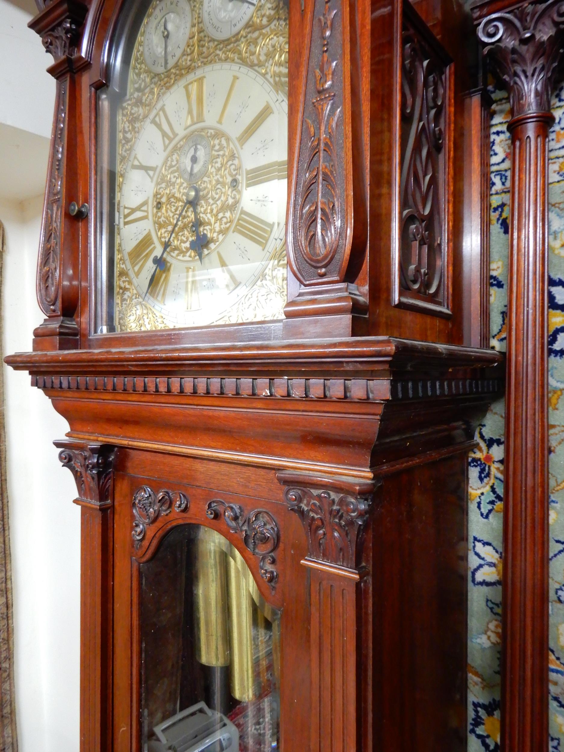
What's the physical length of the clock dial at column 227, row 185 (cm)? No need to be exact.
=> About 30 cm.
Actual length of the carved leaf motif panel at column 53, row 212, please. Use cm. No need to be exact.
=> About 30 cm.
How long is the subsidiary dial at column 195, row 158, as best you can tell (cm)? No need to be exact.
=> About 6 cm.
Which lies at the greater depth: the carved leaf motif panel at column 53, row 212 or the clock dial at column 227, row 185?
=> The carved leaf motif panel.
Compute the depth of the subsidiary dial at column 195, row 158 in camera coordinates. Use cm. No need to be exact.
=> About 81 cm.
